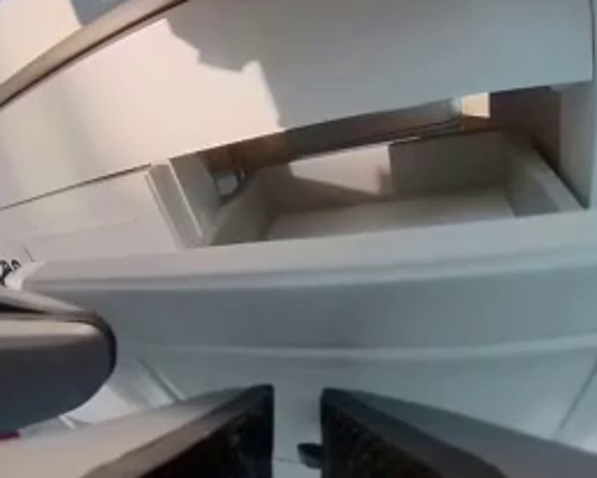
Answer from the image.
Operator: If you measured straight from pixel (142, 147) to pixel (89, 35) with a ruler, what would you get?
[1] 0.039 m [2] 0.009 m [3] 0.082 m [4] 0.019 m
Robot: [3]
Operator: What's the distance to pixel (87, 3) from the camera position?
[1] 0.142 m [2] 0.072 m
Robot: [1]
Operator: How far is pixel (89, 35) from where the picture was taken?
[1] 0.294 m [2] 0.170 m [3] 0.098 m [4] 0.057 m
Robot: [2]
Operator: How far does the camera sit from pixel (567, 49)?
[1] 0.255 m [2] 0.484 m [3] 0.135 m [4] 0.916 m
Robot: [3]
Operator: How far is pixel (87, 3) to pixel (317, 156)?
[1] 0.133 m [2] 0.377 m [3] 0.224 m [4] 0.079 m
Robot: [3]
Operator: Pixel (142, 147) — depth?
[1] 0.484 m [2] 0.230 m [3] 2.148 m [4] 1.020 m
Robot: [2]
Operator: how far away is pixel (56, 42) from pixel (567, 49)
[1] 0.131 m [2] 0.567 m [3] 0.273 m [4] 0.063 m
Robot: [3]
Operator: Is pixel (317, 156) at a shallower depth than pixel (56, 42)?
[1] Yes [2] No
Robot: [2]
